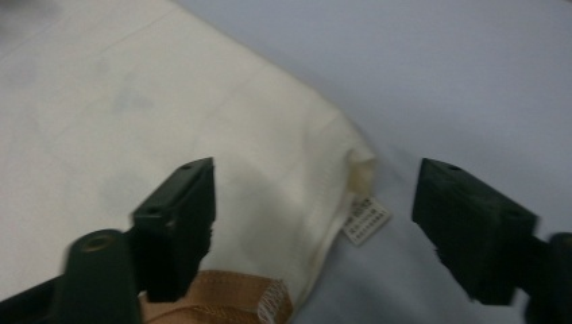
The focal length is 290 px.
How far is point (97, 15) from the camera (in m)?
0.186
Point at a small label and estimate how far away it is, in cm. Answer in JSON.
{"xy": [370, 215], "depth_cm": 11.3}
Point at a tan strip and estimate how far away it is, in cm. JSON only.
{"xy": [223, 300], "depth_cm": 9.7}
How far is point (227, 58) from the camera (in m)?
0.157
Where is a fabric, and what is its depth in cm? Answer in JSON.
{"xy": [138, 96], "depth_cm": 15.3}
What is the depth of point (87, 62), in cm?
16.9
